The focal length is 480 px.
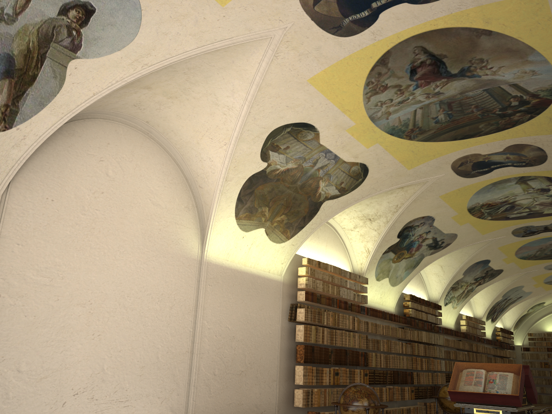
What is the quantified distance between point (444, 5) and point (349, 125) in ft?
12.3

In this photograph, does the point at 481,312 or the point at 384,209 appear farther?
the point at 481,312

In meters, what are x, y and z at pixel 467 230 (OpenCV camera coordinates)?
(7.52, 0.57, 18.76)

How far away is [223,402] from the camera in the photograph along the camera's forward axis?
11148 mm

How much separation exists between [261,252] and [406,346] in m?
9.12

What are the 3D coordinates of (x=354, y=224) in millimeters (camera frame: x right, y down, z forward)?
(2715, 276, 16542)

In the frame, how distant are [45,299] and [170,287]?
281 cm

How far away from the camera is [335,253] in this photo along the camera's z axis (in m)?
16.6

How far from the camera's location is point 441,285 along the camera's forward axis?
23.0 meters

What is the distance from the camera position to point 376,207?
51.5 feet

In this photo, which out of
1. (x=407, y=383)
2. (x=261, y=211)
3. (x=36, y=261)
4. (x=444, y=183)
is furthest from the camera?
(x=407, y=383)

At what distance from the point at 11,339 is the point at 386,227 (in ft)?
38.8

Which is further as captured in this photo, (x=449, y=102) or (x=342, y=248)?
(x=342, y=248)

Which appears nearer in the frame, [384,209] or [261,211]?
[261,211]

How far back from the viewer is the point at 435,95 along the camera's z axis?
10368mm

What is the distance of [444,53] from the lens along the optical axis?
900 centimetres

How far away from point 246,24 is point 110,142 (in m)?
3.76

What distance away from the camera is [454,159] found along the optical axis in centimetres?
1330

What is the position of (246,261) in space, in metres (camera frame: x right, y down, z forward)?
(-0.77, 1.18, 12.49)

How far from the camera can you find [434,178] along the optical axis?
46.8 feet

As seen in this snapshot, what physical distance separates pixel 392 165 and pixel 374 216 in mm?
3275

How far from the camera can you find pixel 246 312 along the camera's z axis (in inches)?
482

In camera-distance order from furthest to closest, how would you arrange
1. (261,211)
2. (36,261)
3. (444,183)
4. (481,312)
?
(481,312) → (444,183) → (261,211) → (36,261)
